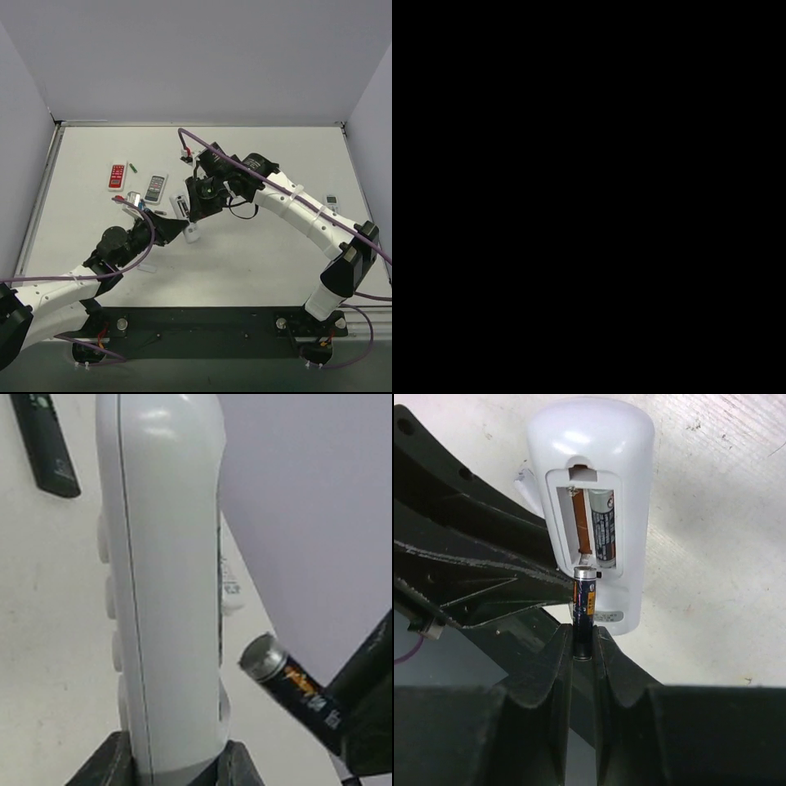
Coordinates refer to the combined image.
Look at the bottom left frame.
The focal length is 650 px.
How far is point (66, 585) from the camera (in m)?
0.45
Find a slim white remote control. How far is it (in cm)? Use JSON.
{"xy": [160, 590], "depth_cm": 10.5}
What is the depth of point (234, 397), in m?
0.76
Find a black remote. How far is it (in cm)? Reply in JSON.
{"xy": [35, 399], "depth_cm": 47.3}
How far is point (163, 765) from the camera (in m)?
0.12
